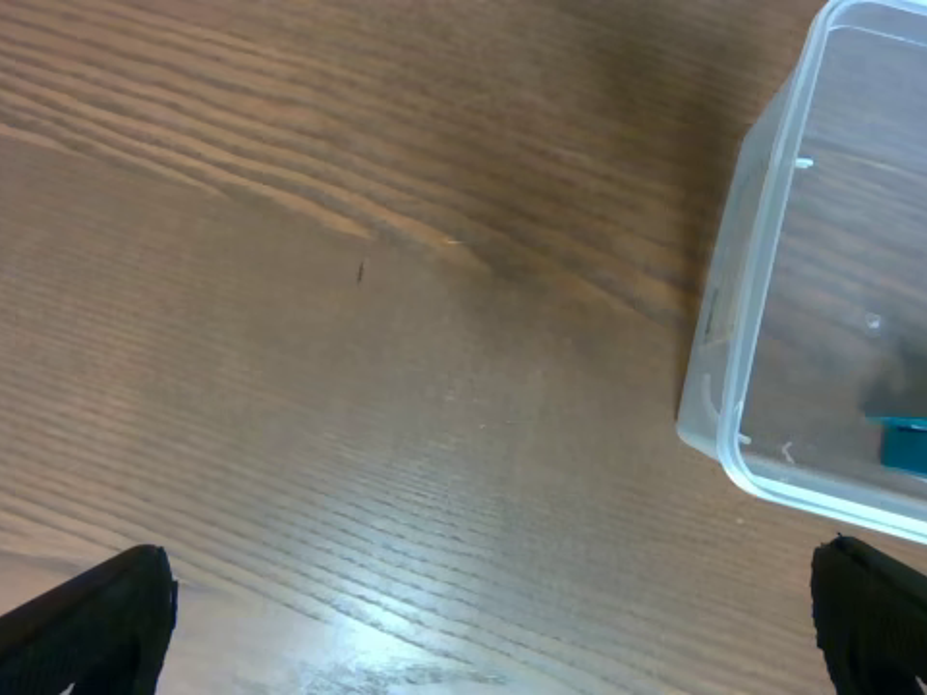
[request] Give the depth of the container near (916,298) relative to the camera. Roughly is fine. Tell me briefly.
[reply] The container appears at a camera distance of 0.31 m.
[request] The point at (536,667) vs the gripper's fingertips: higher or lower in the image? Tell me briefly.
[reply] In the image, the point at (536,667) appears lower than the gripper's fingertips.
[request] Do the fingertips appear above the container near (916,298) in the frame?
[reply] No.
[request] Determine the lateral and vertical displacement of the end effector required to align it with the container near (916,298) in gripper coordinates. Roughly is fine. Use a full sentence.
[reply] Move the gripper 0.20 m to the right and 0.04 m down.
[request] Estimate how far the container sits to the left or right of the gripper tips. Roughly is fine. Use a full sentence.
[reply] Taken left-right from the claw, the container is located 0.20 m to the right.
